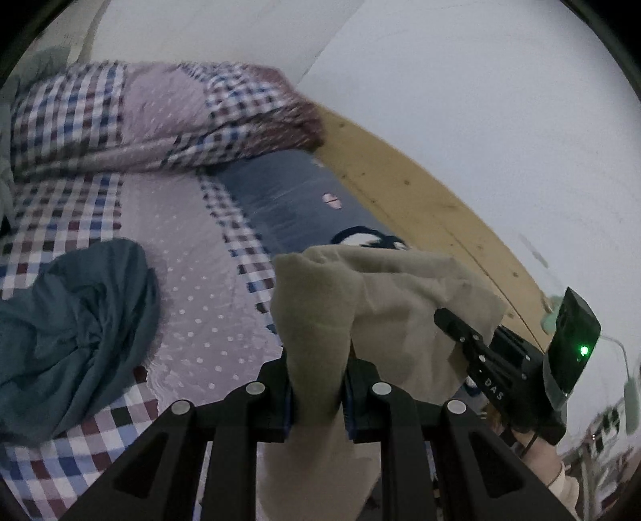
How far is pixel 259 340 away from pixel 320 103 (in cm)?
108.8

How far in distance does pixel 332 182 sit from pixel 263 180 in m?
0.21

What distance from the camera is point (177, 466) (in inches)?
1.71

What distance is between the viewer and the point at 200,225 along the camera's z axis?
52.3cm

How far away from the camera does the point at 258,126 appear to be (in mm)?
626

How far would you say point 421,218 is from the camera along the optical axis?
2.207 ft

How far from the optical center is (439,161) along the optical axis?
2.226 feet

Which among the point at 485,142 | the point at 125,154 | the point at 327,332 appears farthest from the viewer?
the point at 485,142

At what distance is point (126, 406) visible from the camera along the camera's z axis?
20.0cm

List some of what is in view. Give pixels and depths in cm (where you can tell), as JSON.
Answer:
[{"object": "checked bedsheet", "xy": [192, 256], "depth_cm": 43.9}, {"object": "crumpled teal garment", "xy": [76, 328]}, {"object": "beige garment", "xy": [384, 304]}]

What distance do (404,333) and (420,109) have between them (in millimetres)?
879

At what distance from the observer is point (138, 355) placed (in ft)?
0.81

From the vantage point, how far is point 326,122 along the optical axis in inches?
33.74

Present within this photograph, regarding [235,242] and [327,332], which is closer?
[327,332]

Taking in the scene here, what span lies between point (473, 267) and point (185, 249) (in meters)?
0.71

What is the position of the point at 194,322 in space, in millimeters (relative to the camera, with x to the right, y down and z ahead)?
(-188, 68, 350)

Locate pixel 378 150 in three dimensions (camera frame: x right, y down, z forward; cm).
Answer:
(21.4, -43.2, 73.8)

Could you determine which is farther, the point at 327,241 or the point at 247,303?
the point at 327,241
